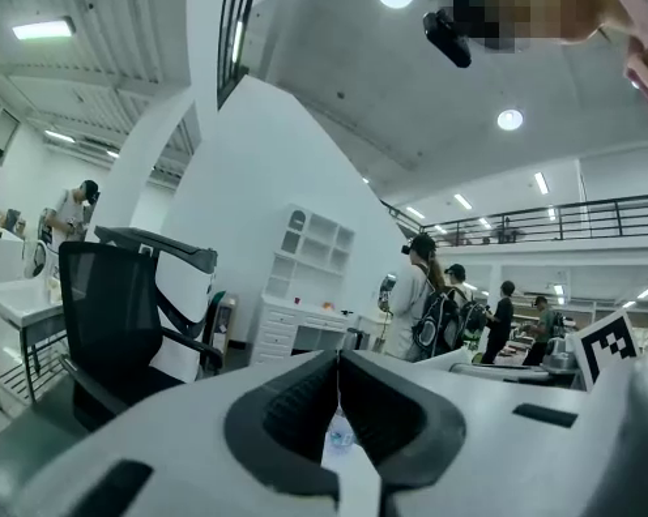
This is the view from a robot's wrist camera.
From where the camera sits, does the surface at (485, 212) lie nearer than the surface at (495, 235)?
Options: Yes | No

No

is the surface at (323, 167) more distant from the lens than the surface at (166, 274)
Options: Yes | No

Yes

Which is farther from the spot the photo was taken from, the surface at (153, 255) or the surface at (386, 278)?
Options: the surface at (386, 278) | the surface at (153, 255)

the surface at (386, 278)

If I drew a straight line from the surface at (153, 255) to the surface at (166, 274), how long would it be?
Options: 0.42 meters | 0.12 meters | 0.18 meters | 0.28 meters

0.12 meters

How far is the surface at (386, 278) located from the surface at (495, 235)?
Options: 2.32 meters | 3.68 meters

3.68 meters

